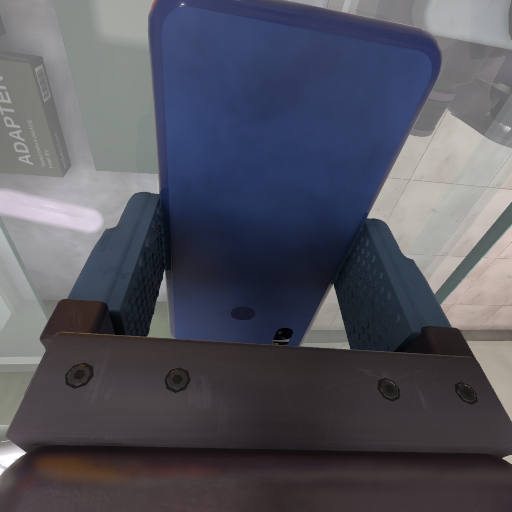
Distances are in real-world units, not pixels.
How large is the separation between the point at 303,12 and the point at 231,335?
0.14m

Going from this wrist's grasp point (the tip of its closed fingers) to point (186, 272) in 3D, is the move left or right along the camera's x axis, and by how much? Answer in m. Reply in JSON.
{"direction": "left", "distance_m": 0.031}

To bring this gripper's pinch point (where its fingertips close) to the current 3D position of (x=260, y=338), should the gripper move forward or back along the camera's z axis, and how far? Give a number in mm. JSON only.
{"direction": "forward", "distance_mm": 41}

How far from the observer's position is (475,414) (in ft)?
0.21

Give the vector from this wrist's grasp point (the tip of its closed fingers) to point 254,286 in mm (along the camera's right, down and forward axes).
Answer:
(-2, 20, 9)

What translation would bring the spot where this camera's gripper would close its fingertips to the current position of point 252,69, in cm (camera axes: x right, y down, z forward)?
(-0.2, -4.2, -5.1)

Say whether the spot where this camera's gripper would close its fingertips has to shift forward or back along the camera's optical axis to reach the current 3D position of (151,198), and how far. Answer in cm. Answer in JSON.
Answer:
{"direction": "back", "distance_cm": 2.1}

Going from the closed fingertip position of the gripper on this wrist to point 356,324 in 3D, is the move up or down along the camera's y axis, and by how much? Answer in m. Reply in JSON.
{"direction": "down", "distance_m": 0.032}

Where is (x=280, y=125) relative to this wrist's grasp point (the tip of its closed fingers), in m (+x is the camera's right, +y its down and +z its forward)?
(0.006, -0.032, -0.041)

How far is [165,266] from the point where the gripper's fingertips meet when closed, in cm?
4.1

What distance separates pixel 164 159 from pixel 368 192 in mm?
68

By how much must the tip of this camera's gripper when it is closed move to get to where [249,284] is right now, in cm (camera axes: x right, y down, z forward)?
(-0.4, 1.9, 0.8)

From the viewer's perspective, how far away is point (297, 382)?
2.48 inches

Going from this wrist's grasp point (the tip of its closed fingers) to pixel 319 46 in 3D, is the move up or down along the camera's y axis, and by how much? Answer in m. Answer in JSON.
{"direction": "up", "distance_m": 0.046}

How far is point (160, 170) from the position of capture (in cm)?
10.1

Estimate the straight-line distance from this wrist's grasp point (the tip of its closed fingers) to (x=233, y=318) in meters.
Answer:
0.05

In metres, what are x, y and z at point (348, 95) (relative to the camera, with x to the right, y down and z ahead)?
(0.025, -0.044, 0.085)

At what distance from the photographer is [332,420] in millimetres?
59

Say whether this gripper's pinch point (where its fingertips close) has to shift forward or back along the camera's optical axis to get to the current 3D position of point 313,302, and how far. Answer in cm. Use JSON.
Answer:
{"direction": "forward", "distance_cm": 1.9}
